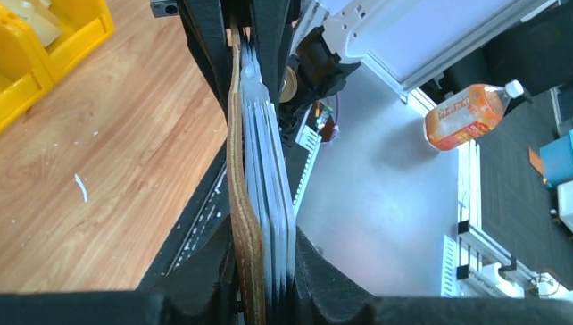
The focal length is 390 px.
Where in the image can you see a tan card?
[19,7]

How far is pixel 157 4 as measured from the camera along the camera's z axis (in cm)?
19.2

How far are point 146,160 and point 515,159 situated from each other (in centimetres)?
388.2

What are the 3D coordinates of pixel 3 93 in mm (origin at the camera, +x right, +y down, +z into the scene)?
(-278, -68, 365)

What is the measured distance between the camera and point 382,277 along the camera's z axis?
635mm

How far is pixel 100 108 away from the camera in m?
0.47

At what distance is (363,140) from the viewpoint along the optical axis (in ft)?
2.50

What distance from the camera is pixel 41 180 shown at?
0.39 m

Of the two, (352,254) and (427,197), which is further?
(427,197)

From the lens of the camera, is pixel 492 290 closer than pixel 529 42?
Yes

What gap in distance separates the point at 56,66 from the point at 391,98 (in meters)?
0.69

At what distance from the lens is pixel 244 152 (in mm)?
110

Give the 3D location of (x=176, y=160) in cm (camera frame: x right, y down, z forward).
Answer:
(-14.5, -0.3, 50.0)

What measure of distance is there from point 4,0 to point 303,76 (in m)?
0.40

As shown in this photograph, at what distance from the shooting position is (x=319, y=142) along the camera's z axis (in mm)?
684

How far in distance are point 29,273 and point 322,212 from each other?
403 mm

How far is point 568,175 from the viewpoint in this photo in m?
3.73

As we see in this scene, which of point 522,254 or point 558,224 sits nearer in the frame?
point 522,254
